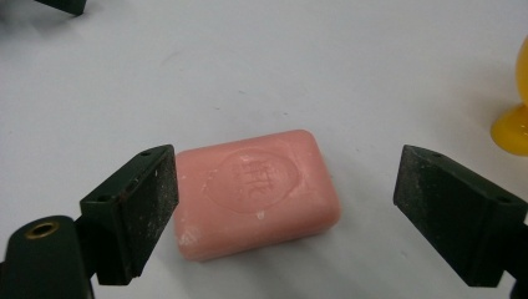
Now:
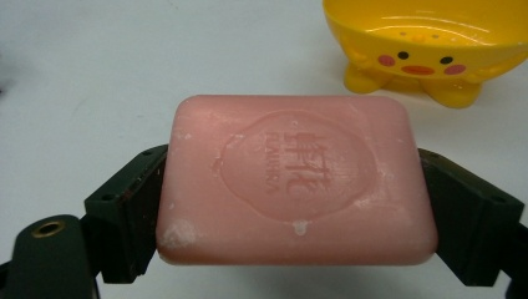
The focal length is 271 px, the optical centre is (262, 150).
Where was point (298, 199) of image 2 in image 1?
moved
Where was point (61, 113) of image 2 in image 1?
[149, 59]
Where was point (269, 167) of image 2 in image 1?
moved
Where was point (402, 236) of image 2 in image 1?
moved
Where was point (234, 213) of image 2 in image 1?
moved
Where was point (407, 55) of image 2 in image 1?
out of view
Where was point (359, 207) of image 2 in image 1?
moved
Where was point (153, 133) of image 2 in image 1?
[256, 117]
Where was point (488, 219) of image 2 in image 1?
on the gripper
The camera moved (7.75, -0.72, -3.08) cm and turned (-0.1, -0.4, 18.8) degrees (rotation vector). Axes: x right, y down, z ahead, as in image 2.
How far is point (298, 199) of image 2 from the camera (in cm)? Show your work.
Same point in image 1: it moved, so can't triangulate
Estimated depth ≈ 7.3 cm
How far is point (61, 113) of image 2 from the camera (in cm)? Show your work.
Same point in image 1: (149, 59)
Lens distortion: small
With the camera's turn undone = (149, 59) rotated by (0.1, 0.4, -18.8) degrees = (128, 100)
Shift in x = 128 − 61 = 67 px
Pixels from centre = 128 − 262 = -134 px
Depth = (focal length × move right − pixels from centre × move ahead) / shift = (271 × 7.75 − (-134) × (-3.08)) / 67 = (2100.25 − 412.72) / 67 = 1687.53 / 67 = 25.2 cm
